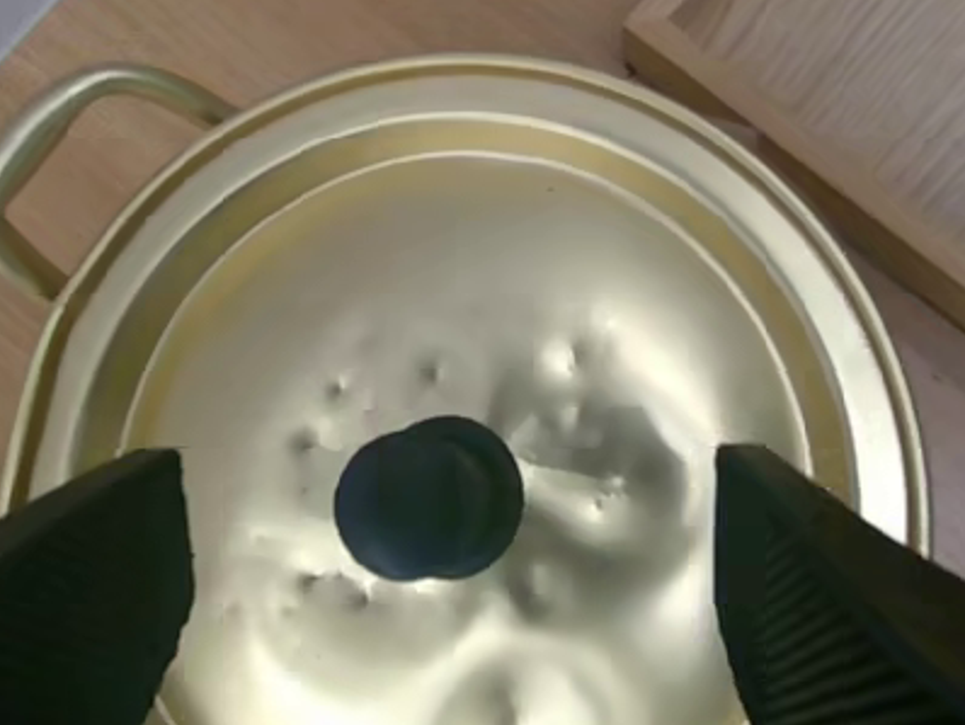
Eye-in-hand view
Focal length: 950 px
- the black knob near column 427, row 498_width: 32 mm
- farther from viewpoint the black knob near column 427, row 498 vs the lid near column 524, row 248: The lid
